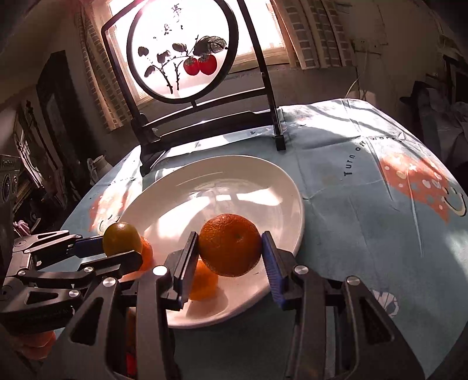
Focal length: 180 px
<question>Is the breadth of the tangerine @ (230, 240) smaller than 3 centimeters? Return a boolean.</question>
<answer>False</answer>
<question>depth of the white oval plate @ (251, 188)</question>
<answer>~25.2 centimeters</answer>
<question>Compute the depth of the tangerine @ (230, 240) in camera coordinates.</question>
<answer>~10.6 centimeters</answer>
